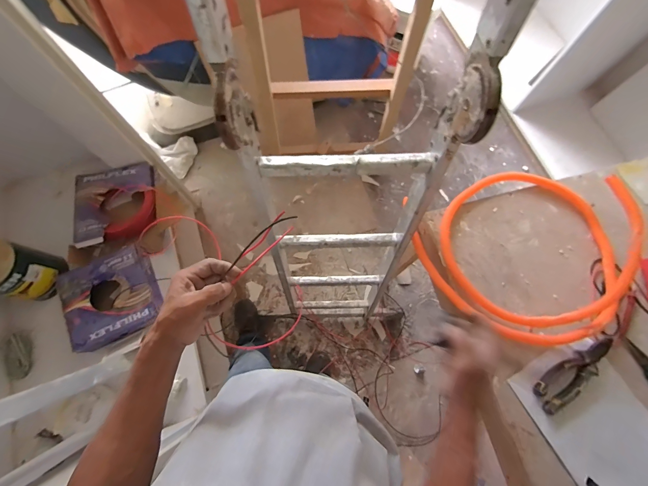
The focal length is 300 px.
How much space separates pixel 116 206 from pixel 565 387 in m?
1.403

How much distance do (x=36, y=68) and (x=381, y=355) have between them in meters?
1.509

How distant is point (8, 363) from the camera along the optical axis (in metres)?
0.949

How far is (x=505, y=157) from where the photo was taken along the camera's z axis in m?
1.647

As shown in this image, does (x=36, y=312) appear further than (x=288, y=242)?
Yes

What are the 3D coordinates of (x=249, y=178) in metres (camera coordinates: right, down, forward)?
(-0.391, -0.340, 1.576)

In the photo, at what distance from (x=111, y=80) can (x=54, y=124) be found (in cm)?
77.3

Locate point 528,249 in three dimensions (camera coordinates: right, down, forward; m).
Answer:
(0.476, 0.015, 0.698)

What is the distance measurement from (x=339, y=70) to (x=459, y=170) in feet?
2.839

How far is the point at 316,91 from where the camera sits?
1.025m

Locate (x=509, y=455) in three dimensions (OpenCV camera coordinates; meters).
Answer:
(0.379, 0.434, 0.610)

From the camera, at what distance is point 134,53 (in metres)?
0.917

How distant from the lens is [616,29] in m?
1.549

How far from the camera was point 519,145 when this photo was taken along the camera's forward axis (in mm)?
1666

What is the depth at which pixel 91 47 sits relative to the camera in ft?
3.143

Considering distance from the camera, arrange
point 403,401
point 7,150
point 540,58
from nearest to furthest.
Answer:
1. point 7,150
2. point 403,401
3. point 540,58

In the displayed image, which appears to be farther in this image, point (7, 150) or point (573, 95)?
point (573, 95)

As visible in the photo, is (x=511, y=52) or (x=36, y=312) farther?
(x=511, y=52)

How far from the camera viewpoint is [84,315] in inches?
37.05

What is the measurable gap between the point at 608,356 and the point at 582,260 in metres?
0.205

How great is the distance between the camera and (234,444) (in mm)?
338

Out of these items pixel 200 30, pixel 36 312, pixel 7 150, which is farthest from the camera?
pixel 36 312

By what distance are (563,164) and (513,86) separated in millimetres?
495
